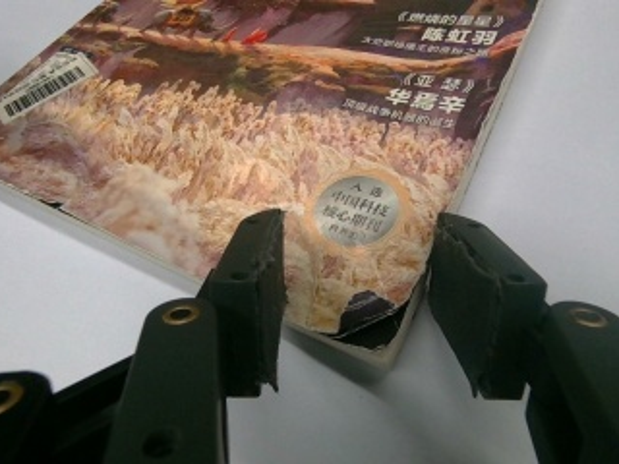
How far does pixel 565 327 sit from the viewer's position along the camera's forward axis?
6.0cm

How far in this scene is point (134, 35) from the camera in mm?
180

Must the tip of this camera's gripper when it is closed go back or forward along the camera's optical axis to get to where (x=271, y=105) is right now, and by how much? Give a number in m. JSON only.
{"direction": "forward", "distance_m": 0.027}

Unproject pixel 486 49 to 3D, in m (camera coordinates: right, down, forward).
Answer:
(0.060, -0.062, 0.139)

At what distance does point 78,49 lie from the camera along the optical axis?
0.594 feet

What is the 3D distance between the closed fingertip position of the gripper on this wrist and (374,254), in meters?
0.01

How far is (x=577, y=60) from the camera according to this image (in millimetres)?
147

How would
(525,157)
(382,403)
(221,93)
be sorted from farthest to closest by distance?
(221,93), (525,157), (382,403)

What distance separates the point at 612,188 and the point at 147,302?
137 millimetres

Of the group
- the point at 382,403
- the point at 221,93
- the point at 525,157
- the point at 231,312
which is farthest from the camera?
the point at 221,93

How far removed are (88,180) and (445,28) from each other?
13.5cm

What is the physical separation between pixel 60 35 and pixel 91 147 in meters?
0.09

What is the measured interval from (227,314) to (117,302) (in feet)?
0.22

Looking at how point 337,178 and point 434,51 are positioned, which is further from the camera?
point 434,51

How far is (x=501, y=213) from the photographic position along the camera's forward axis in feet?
0.39

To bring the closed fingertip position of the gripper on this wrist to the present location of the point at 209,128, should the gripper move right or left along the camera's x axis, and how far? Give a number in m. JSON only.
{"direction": "left", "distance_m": 0.045}

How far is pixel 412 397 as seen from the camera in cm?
9.8

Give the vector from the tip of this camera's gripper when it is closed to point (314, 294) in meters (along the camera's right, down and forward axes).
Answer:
(-0.012, 0.008, -0.015)

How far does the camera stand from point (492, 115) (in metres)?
0.13

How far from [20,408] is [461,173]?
0.320 feet

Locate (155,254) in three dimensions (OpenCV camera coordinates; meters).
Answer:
(-0.040, 0.006, 0.112)

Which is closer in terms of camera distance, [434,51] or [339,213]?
[339,213]

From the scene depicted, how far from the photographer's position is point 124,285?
12.5 cm

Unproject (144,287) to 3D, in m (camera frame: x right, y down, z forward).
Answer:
(-0.047, 0.016, 0.121)

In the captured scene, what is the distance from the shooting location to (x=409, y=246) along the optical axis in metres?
0.10

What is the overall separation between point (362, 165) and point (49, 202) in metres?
0.10

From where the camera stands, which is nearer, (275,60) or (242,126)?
(242,126)
